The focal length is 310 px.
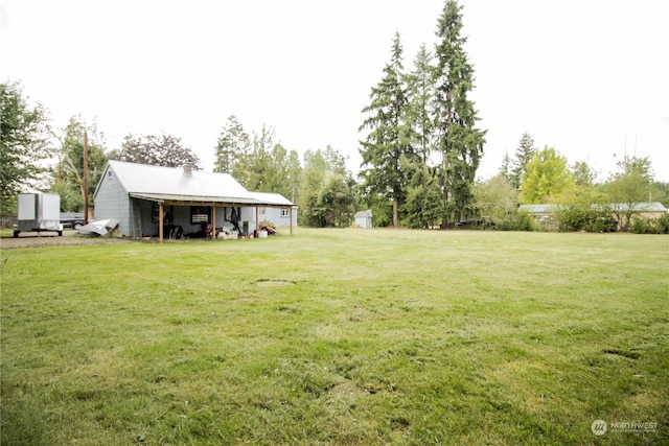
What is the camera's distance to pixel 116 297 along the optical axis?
16.4ft

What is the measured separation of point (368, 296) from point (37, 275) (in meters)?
7.02

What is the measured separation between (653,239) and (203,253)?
22.6 meters

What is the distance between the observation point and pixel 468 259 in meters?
9.30

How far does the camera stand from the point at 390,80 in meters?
31.7

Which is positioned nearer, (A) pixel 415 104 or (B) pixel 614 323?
(B) pixel 614 323

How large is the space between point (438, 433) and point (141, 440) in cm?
183

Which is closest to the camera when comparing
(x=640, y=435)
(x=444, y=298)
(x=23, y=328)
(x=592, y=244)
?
(x=640, y=435)

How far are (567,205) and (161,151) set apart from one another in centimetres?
4086

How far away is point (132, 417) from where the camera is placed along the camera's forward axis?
82.1 inches

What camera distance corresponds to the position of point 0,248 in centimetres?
1055

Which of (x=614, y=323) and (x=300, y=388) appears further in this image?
(x=614, y=323)

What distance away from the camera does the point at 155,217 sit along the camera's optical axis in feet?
55.0

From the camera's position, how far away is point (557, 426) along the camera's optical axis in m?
2.00

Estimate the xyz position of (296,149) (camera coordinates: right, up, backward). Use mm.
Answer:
(-7142, 13697, -57656)

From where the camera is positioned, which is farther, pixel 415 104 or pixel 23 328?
pixel 415 104

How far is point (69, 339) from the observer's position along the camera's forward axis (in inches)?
131

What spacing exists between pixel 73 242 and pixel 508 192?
33644 mm

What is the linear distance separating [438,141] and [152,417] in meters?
31.9

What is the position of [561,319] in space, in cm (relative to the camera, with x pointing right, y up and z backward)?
(297, -126, -403)

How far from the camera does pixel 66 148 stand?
29.0 m

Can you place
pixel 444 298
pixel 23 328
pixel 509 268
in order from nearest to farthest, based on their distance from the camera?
pixel 23 328 < pixel 444 298 < pixel 509 268

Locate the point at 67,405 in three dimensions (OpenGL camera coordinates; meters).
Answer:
(-1.91, -1.31, -2.20)
